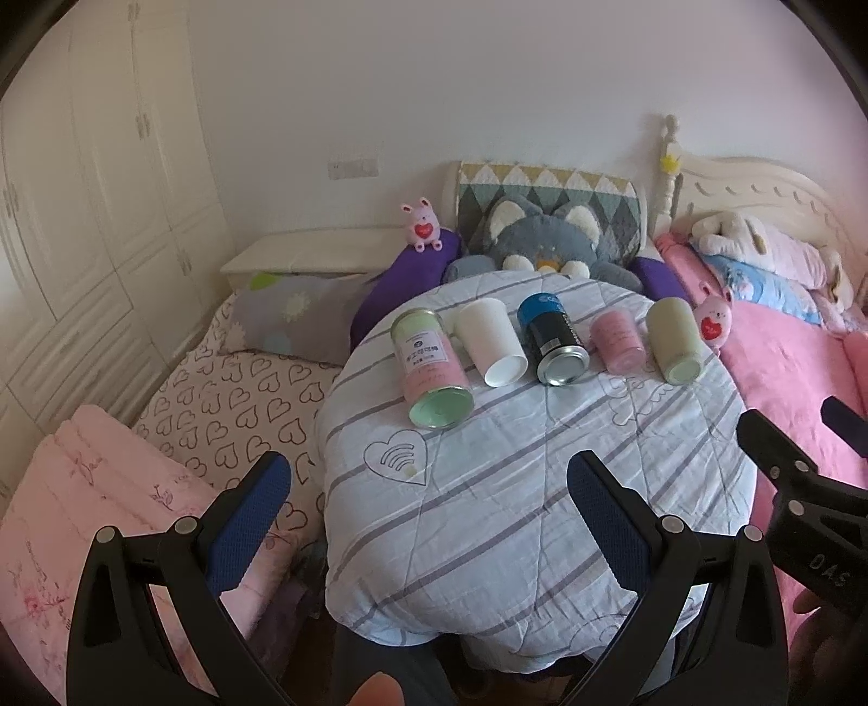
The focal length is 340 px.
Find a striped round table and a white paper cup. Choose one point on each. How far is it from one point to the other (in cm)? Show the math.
Striped round table: at (542, 489), depth ≈ 27.3 cm
White paper cup: at (491, 342), depth ≈ 35.0 cm
Difference in the image plane ≈ 13.9 cm
Depth difference = 35.0 - 27.3 = 7.7 cm
Total distance = √(difference in the image plane² + depth difference²) = √(13.9² + 7.7²) = 15.9 cm
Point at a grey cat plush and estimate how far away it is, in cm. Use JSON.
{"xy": [542, 244], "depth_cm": 91.5}
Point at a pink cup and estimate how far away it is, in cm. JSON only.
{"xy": [618, 342], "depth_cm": 34.6}
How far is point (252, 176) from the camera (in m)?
1.388
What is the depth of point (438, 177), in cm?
120.4
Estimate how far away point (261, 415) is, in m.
0.906
